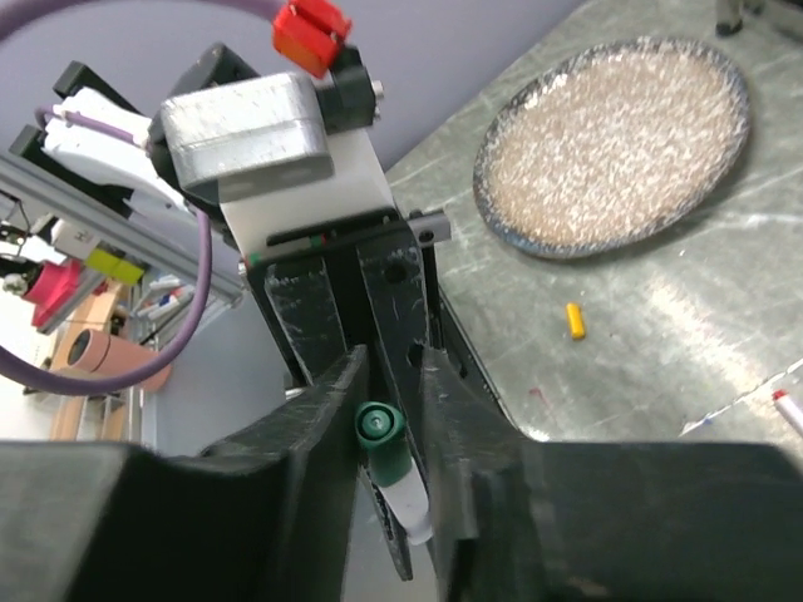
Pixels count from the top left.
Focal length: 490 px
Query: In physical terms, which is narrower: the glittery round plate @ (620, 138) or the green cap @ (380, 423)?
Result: The green cap
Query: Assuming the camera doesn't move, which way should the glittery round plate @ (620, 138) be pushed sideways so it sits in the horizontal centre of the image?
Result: Left
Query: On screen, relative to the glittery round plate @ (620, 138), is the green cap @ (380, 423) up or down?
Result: Down
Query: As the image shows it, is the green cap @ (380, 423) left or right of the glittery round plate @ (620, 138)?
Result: Left
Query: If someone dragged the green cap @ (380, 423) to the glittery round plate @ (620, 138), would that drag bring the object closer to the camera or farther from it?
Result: Farther
